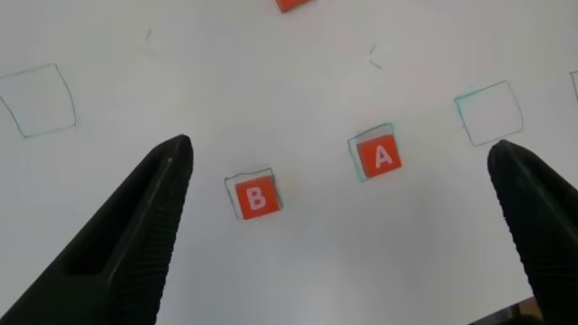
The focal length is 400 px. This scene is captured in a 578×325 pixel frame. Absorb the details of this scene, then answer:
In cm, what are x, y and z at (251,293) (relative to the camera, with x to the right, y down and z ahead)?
(-3.2, 11.2, 34.2)

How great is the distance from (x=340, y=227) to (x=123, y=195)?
0.270 meters

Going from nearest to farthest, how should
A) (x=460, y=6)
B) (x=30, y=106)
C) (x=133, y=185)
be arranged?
(x=133, y=185) < (x=30, y=106) < (x=460, y=6)

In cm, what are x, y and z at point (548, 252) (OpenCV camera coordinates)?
(5.9, 2.0, 8.8)

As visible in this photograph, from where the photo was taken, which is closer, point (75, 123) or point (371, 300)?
point (75, 123)

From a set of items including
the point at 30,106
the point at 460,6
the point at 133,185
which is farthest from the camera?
the point at 460,6

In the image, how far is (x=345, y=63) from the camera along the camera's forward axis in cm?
34.3

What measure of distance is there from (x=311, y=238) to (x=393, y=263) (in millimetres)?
80

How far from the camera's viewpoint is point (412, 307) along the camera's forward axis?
1.185 feet

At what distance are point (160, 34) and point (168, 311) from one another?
0.744ft

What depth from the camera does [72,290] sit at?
0.246 feet

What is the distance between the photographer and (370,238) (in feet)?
1.159

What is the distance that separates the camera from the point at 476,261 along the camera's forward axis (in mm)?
367

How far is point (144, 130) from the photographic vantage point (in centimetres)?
32.6

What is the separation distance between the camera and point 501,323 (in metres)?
0.404

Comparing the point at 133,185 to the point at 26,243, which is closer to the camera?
the point at 133,185

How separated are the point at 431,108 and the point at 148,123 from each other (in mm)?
242

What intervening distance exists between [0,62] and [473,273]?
0.435 metres

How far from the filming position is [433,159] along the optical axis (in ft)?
1.172

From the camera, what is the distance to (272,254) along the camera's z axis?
0.343 m

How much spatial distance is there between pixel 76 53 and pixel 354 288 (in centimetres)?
29.9

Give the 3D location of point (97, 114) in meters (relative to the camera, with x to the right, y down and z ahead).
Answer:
(-0.150, -0.037, 0.321)
